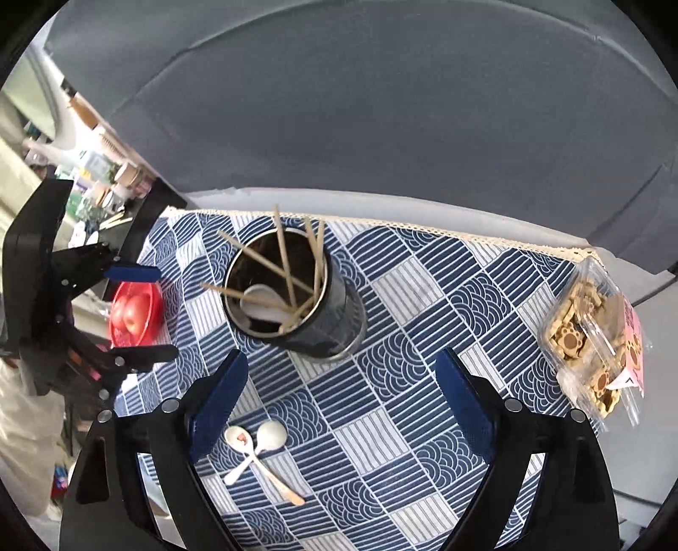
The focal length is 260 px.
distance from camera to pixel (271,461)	0.30 meters.
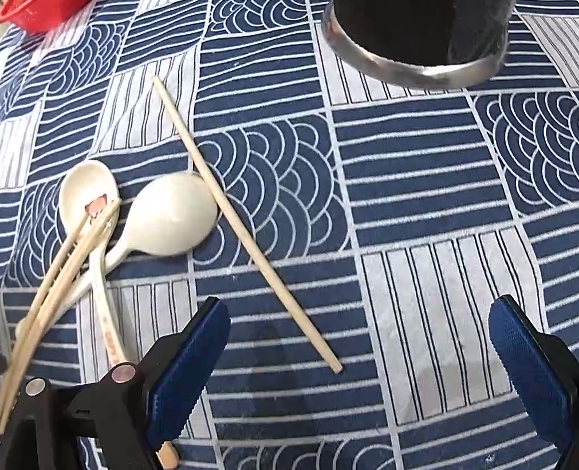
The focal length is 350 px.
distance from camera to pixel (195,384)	0.09 meters.
